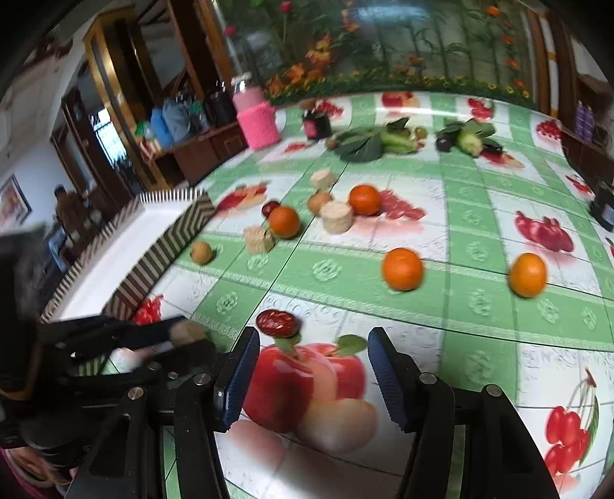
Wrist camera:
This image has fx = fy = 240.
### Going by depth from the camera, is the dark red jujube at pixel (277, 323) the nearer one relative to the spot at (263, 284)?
Yes

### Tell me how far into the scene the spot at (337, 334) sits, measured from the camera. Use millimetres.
152 millimetres

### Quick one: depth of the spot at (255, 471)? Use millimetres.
100 millimetres

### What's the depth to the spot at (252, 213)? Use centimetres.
28.6 centimetres

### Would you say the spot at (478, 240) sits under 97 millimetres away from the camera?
No

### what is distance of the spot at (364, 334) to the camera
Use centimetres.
14.7 centimetres

